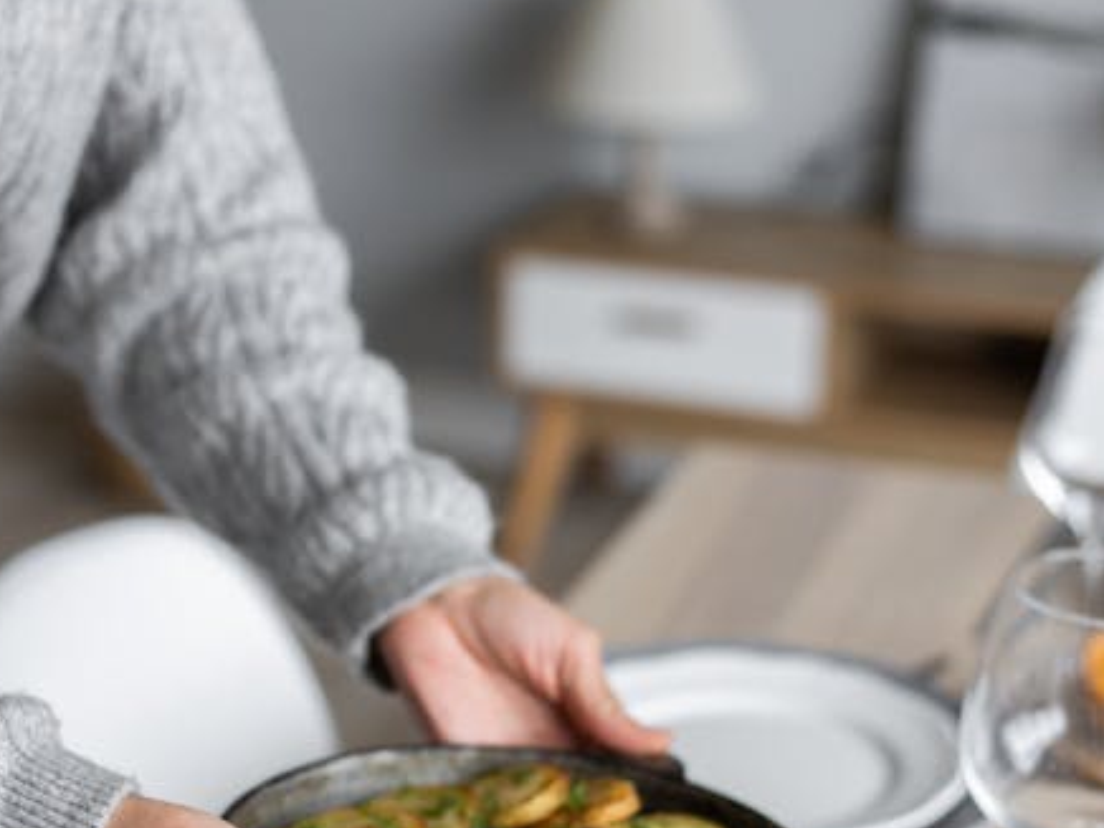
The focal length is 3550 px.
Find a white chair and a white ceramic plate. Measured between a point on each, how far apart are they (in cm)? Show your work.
White chair: at (153, 720), depth ≈ 207.9 cm
White ceramic plate: at (803, 738), depth ≈ 194.7 cm
Offset across the image ≈ 36.9 cm
Depth offset = 207.9 - 194.7 = 13.2 cm
Straight-line distance = sqrt(offset across the image^2 + depth offset^2) = sqrt(36.9^2 + 13.2^2) = 39.2 cm
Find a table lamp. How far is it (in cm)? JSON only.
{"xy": [654, 67], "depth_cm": 426.4}
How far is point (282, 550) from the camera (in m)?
1.899
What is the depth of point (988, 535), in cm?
237.6
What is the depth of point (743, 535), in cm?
234.5
